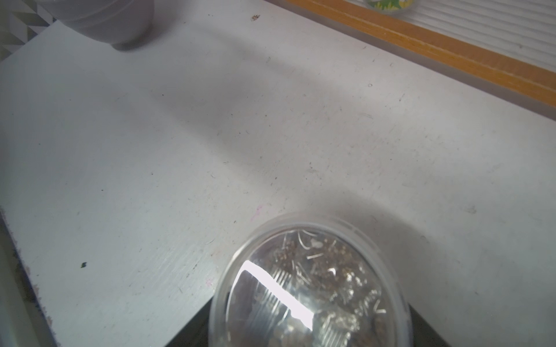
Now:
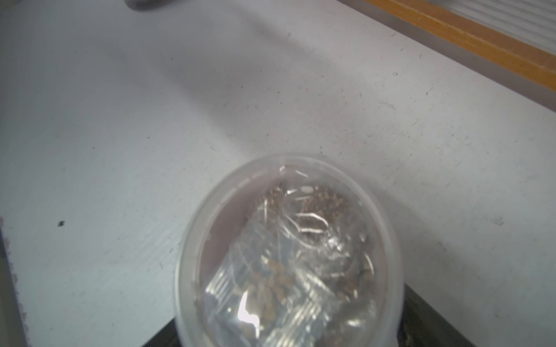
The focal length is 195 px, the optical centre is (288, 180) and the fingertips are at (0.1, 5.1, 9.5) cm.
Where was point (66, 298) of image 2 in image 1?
[99, 331]
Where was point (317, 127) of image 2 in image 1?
[304, 144]
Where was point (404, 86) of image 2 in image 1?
[379, 95]
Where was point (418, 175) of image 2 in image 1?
[399, 178]
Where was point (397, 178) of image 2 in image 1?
[380, 183]
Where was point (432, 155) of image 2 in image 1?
[409, 157]
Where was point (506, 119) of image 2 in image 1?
[472, 115]
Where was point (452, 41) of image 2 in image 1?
[416, 51]
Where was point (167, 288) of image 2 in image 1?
[189, 310]
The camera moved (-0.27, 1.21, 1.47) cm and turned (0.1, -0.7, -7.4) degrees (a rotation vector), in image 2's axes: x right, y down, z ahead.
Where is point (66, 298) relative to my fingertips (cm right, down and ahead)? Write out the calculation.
In image 1: (99, 331)
Lens distortion: small
Corrected for the turn = (99, 331) rotated by (-0.1, 0.7, 7.4) degrees = (86, 305)
Disparity in x = 86 - 66 = 20 px
Pixels from centre = 86 - 288 = -202 px
Depth = (focal length · move right - pixels from centre · move ahead) / disparity = (195 · (-0.27) - (-202) · 1.47) / 20 = (-52.65 - (-296.94)) / 20 = 244.29 / 20 = 12.2 cm
Right of the camera ≈ -14.0 cm
Down from the camera ≈ 6.9 cm
From the fingertips = (right, down, depth) - fingertips = (-14.0, 6.9, 12.2) - (0.1, 5.1, 9.5) = (-14.1, 1.8, 2.7) cm
Is that point where the fingertips would close? no
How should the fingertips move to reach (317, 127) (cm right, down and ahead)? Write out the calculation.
In image 1: (304, 144)
Lens distortion: small
Corrected for the turn = (304, 144) rotated by (-0.1, 0.7, 7.4) degrees = (311, 147)
Disparity in y = 147 - 127 = 20 px
Pixels from centre = 147 - 180 = -33 px
Depth = (focal length · move down - pixels from centre · move ahead) / disparity = (195 · 1.21 - (-33) · 1.47) / 20 = (235.95 - (-48.51)) / 20 = 284.46 / 20 = 14.2 cm
Right of the camera ≈ 2.1 cm
Down from the camera ≈ -3.6 cm
From the fingertips = (right, down, depth) - fingertips = (2.1, -3.6, 14.2) - (0.1, 5.1, 9.5) = (2.0, -8.7, 4.7) cm
Is that point where the fingertips would close? no
